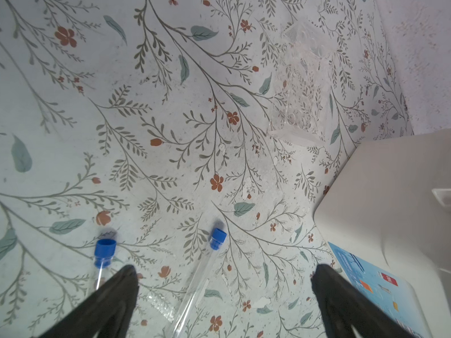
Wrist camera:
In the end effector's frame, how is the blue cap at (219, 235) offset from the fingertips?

The fingertips will meet the blue cap at (219, 235) after a gripper-frame move of 0.9 centimeters to the left, 7.4 centimeters down and 9.9 centimeters forward.

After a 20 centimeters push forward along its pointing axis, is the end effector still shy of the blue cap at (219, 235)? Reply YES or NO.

NO

